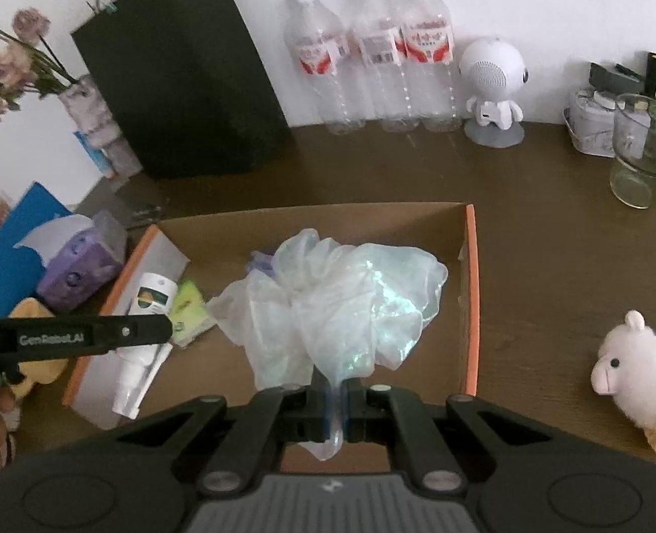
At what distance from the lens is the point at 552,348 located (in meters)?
0.254

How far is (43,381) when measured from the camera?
1.227ft

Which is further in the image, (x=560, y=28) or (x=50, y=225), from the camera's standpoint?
(x=50, y=225)

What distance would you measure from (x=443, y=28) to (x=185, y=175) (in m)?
0.455

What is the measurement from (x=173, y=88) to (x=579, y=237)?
20.58 inches

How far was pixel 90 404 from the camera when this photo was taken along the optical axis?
28.4 cm

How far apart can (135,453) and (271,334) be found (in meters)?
0.080

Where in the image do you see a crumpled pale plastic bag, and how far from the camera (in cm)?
[338,301], 13.3 cm

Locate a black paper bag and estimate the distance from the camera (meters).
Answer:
(183, 69), 0.409 meters

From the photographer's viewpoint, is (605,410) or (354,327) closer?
(354,327)

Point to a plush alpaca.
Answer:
(655, 376)

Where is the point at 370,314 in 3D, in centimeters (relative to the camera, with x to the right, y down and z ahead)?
(1.5, 1.7, 13.1)

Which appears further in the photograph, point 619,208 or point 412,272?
point 619,208

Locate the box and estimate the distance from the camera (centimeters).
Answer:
[471,301], 22.2 centimeters

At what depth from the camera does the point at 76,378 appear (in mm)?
276

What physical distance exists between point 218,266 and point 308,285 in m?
0.294

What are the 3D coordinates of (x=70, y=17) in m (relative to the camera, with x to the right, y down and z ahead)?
(-0.480, -0.470, 0.457)

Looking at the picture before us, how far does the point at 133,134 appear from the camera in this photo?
55.2cm

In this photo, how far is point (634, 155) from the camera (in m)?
0.270

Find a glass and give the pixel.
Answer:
(641, 164)

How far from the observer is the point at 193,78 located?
419 millimetres

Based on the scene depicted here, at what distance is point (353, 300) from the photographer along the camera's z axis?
0.133m
